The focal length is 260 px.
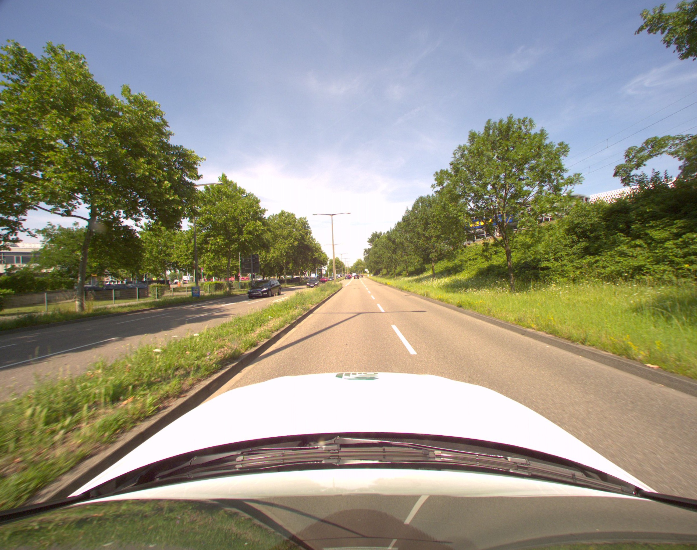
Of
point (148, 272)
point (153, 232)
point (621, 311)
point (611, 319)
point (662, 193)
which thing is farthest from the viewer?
point (148, 272)

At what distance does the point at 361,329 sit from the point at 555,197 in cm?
1007

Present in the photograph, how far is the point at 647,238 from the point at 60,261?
150 feet

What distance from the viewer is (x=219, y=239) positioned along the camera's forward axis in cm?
2681

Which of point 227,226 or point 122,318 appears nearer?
point 122,318

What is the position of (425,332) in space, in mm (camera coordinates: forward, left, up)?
(6824, -1879, -1531)

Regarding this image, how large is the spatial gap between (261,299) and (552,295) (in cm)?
1875

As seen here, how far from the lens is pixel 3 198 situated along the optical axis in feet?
38.3

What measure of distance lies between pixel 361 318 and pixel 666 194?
16894 mm

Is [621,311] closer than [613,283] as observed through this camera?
Yes

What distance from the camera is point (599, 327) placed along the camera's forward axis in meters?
5.11

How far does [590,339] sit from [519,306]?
180 inches

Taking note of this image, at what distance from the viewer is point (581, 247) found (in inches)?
551

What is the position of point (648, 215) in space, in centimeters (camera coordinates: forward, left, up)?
(1326, -1499, 289)

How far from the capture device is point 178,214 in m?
14.9

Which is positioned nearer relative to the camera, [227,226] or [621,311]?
[621,311]

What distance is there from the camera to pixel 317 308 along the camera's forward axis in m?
12.5

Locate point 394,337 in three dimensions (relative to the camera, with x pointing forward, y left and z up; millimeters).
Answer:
(6527, -1021, -1578)

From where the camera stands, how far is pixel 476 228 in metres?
15.9

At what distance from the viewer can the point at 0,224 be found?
11.6 metres

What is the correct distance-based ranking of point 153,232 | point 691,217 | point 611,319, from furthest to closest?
1. point 153,232
2. point 691,217
3. point 611,319

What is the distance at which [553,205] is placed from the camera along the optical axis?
1110 cm

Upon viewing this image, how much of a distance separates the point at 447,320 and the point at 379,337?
321 cm
